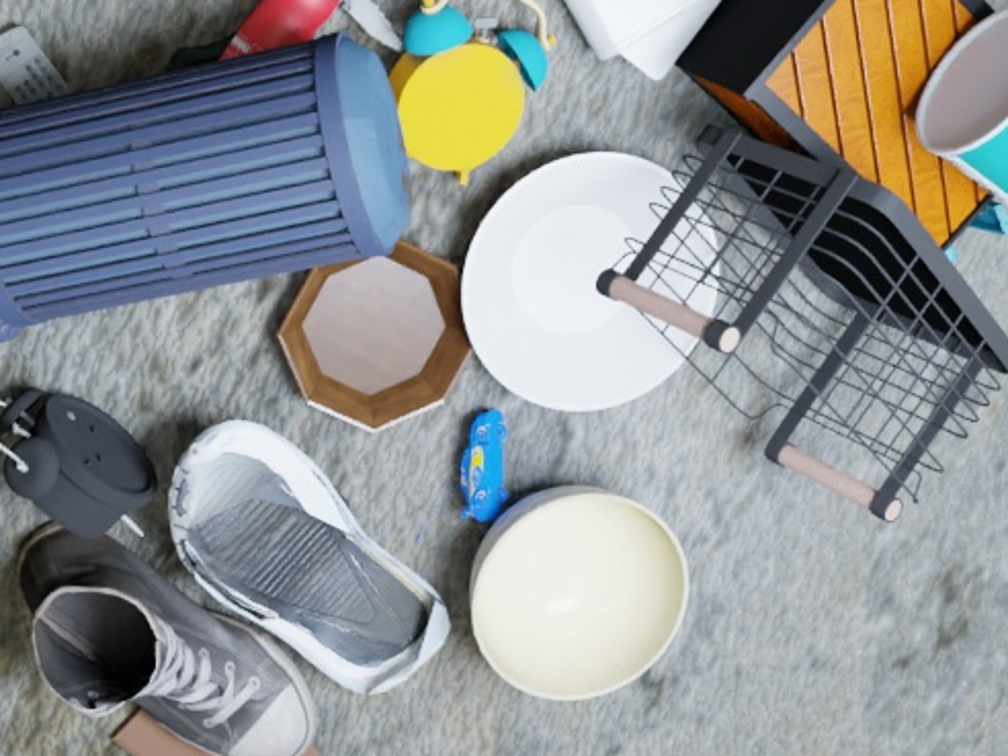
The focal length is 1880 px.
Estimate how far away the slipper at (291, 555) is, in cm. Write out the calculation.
Opposite edges: (185, 451), (411, 677)
Real span across the view ≈ 21.1 cm
Span in pixels = √((411 - 185)² + (677 - 451)²) = 320 px
Depth = focal length × real span / span in pixels = 1880 × 21.1 / 320 = 124.0 cm
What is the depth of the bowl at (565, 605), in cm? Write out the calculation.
Opposite edges: (468, 593), (689, 593)
Real span across the view ≈ 15.0 cm
Span in pixels = 689 - 468 = 221 px
Depth = focal length × real span / span in pixels = 1880 × 15.0 / 221 = 127.6 cm
